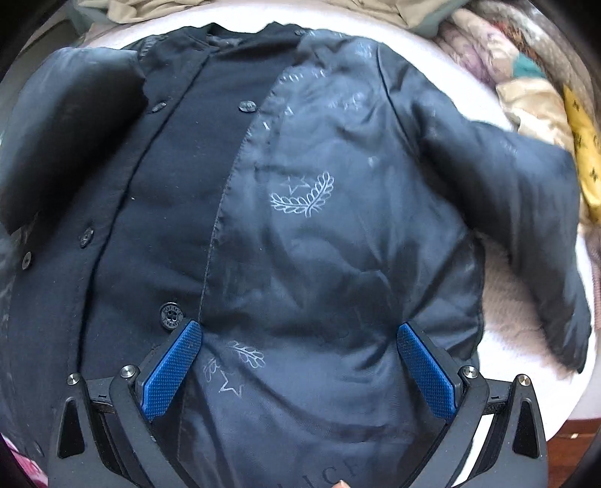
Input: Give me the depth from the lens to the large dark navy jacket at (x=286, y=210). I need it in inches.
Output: 4.3 inches.
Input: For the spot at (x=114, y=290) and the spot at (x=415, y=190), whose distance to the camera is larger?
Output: The spot at (x=415, y=190).
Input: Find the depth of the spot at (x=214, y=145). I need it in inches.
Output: 5.1 inches.
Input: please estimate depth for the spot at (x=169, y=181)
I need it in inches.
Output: 4.6 inches.
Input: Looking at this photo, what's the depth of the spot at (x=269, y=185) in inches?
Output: 4.5 inches.
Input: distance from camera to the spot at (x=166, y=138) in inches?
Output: 5.1 inches.
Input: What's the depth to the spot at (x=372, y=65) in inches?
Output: 5.9 inches.
